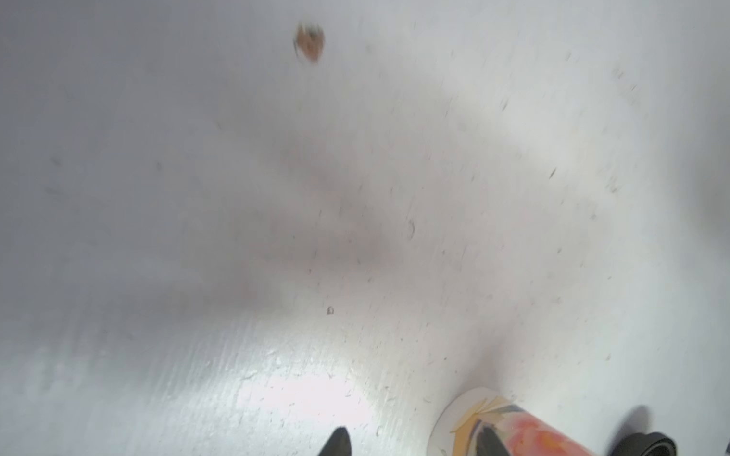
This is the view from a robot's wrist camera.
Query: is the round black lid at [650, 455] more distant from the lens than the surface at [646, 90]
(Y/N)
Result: Y
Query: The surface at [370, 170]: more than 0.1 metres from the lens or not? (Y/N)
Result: Y
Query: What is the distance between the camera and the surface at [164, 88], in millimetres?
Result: That's 111 millimetres.
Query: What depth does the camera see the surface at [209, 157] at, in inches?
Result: The surface at [209, 157] sits about 4.7 inches away.
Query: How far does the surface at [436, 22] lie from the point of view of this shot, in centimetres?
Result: About 14.9 centimetres.
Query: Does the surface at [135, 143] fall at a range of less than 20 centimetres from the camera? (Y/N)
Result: Y
